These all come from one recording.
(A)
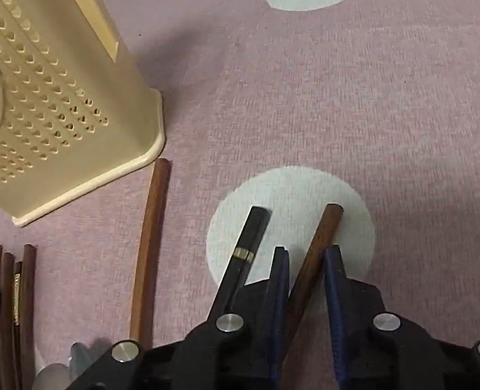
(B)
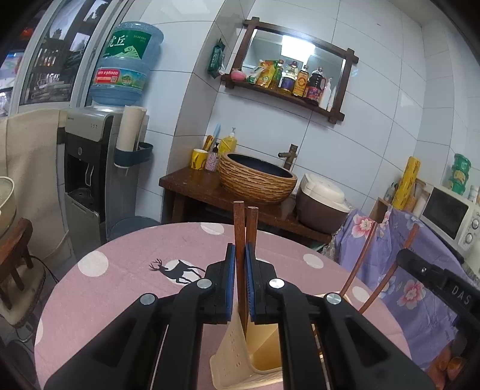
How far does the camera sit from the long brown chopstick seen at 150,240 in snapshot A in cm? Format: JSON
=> {"estimate_cm": 17.4}
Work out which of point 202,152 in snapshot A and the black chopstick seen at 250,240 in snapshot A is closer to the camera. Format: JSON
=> {"estimate": "black chopstick seen at 250,240 in snapshot A"}
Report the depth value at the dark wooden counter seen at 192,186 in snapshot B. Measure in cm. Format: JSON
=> {"estimate_cm": 76.6}
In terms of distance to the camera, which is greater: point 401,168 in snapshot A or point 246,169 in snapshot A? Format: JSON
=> {"estimate": "point 246,169 in snapshot A"}
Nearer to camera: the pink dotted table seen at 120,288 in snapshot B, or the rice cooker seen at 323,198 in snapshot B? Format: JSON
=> {"estimate": "pink dotted table"}
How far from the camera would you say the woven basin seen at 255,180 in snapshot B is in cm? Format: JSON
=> {"estimate_cm": 72.2}
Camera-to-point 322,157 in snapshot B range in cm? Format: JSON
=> {"estimate_cm": 105.0}
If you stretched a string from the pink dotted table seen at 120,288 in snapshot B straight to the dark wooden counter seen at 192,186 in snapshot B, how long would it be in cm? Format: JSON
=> {"estimate_cm": 56.5}
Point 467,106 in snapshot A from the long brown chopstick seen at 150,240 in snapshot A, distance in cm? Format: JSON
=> {"estimate_cm": 18.3}
